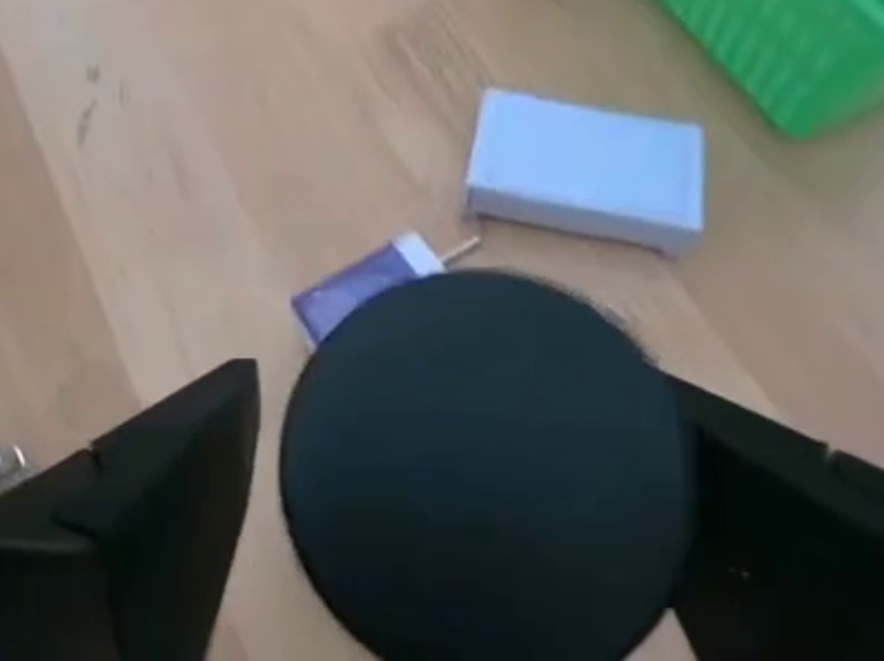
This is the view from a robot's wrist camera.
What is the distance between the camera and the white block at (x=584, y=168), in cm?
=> 19.3
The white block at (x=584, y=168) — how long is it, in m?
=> 0.063
